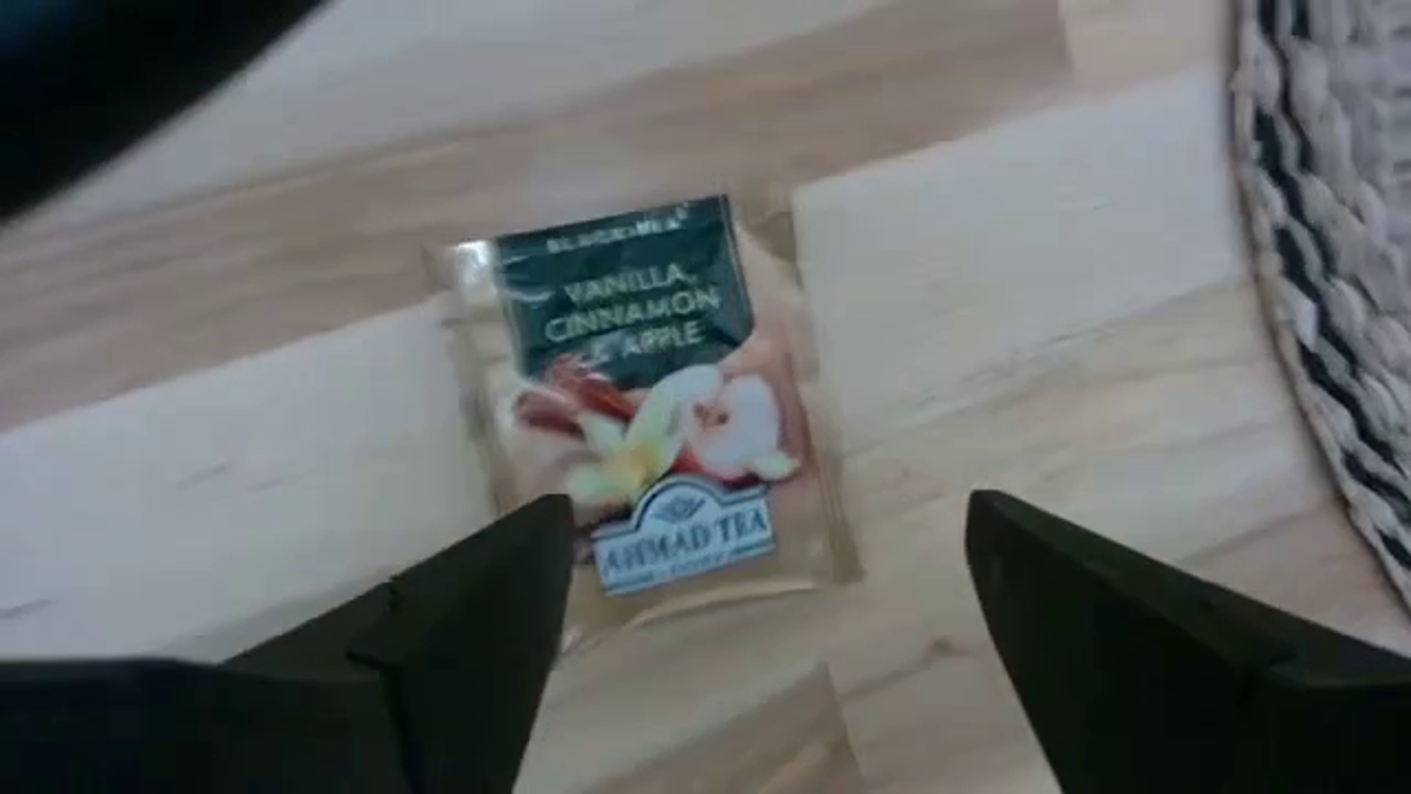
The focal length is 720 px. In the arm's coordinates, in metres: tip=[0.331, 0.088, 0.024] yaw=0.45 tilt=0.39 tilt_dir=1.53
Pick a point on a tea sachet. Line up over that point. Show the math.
Tea sachet: pixel (640, 420)
Spot straight below the gripper: (734, 500)
Offset right in the picture ≈ -0.018 m
Offset up in the picture ≈ 0.015 m
Picture right, in the arm's axes = (cos(yaw), sin(yaw)) = (cos(0.45), sin(0.45)) = (0.900, 0.435)
Picture up, in the arm's axes = (-sin(yaw), cos(yaw)) = (-0.435, 0.900)
Move = offset right × picture right + offset up × picture up = -0.018 × (0.900, 0.435) + 0.015 × (-0.435, 0.900) = (-0.023, 0.006) m
New position = tip + move = (0.331, 0.088) + (-0.023, 0.006) = (0.308, 0.094) m
Distance to move = √((-0.023)² + 0.006²) = 0.024 m
Lined up before the move (within 0.02 m)? 0.024 ≥ 0.02, so no
